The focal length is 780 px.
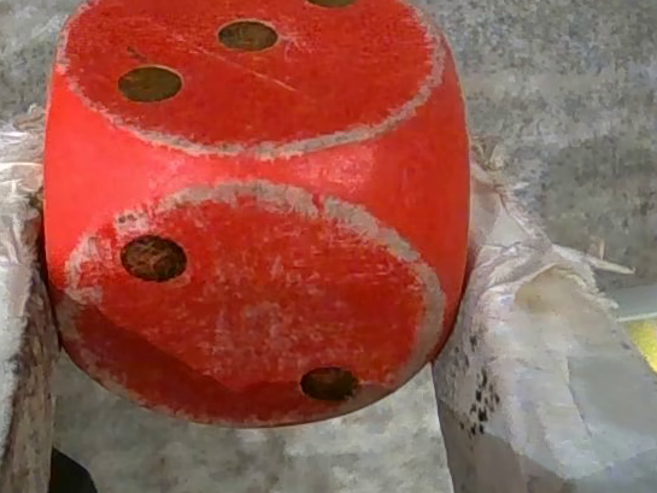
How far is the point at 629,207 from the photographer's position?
602mm

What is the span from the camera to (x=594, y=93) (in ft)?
1.91

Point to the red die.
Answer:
(254, 192)

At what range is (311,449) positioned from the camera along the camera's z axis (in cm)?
60.8

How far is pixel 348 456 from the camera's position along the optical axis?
0.61m

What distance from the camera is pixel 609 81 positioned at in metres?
0.58

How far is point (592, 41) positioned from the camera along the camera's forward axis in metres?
0.57

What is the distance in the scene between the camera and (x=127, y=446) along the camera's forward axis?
23.20 inches

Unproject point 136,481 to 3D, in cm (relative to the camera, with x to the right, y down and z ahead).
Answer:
(-15.0, 18.2, 59.6)

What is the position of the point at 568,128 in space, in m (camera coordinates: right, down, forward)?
(0.164, -0.084, 0.583)

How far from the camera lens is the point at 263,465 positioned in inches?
23.88
